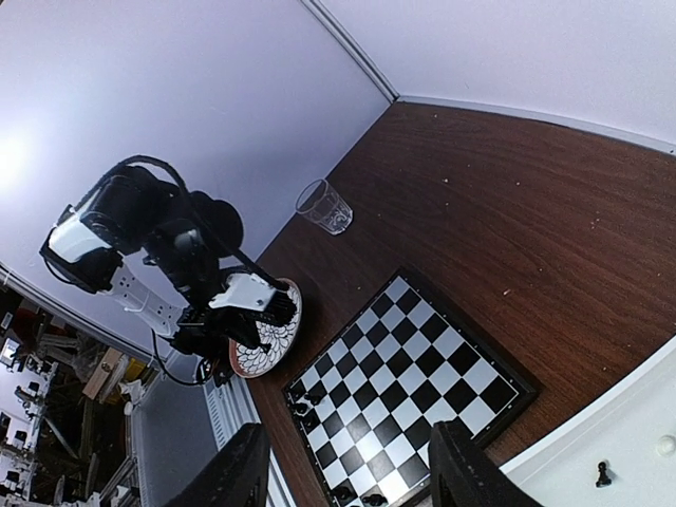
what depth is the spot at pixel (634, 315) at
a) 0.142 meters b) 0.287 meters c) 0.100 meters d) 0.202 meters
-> b
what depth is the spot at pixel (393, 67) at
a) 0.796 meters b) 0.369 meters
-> a
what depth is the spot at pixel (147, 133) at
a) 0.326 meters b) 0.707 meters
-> b
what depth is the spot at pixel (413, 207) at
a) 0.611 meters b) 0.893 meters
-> a
